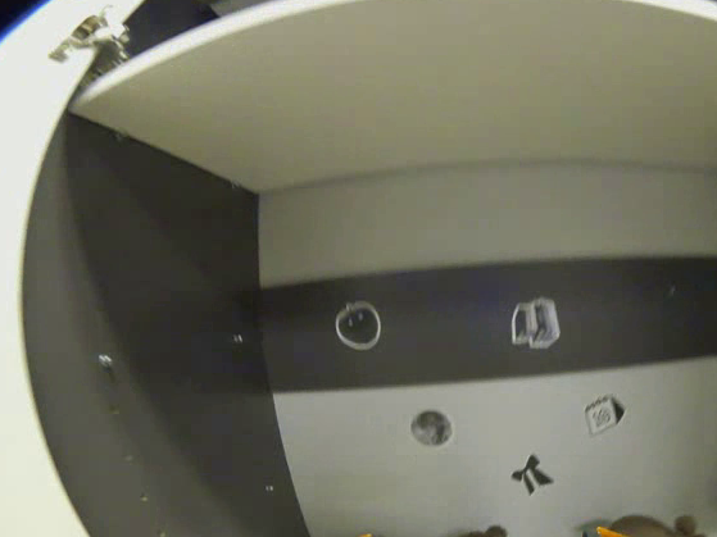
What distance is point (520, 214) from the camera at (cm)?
Its depth is about 35.1cm.
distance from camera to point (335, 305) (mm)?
I'd say 383mm.
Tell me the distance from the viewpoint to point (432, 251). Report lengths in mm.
It's roughly 366mm from the lens.
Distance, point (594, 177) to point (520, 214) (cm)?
I get 8.8cm.
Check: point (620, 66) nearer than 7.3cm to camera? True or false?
False.
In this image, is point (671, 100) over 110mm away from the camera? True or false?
True.
